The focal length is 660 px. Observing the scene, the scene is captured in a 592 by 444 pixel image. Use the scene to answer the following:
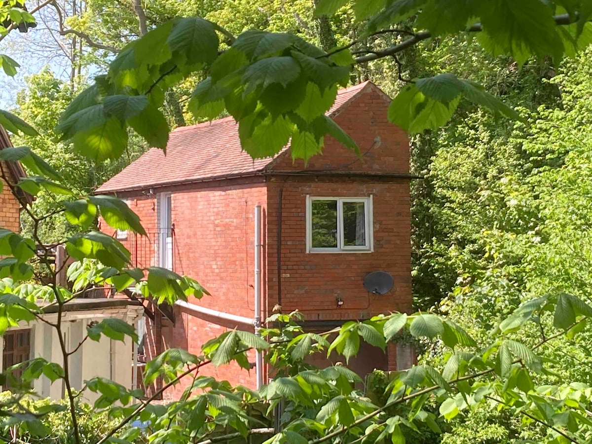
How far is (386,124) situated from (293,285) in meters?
4.06

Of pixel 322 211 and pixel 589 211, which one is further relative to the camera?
pixel 322 211

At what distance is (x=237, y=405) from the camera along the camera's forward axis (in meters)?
2.53

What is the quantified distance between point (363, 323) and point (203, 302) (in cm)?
1344

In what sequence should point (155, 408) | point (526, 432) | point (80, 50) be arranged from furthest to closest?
point (80, 50), point (526, 432), point (155, 408)

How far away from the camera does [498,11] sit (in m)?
1.06

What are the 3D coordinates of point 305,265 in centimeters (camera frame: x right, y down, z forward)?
(19, 89, 1359)

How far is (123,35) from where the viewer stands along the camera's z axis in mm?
31016

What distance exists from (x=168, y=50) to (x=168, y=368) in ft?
6.76

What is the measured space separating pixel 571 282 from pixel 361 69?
14282 millimetres

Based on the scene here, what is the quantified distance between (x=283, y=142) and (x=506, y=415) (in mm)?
8061

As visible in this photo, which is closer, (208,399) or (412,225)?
(208,399)

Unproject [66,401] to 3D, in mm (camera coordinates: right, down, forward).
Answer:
(-2321, 1818, 6668)

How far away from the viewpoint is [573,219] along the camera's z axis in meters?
8.20

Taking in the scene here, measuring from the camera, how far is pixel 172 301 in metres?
2.41

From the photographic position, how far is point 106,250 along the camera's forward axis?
1.82 meters

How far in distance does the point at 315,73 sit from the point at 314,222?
12670 mm

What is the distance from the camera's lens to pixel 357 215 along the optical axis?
1388 cm

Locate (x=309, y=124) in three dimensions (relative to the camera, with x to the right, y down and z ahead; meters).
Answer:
(0.03, -0.20, 1.37)

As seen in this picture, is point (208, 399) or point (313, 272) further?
point (313, 272)

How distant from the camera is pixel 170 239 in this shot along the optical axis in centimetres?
1700

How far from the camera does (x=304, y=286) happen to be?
13.6m

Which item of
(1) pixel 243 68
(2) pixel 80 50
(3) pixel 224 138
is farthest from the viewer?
(2) pixel 80 50
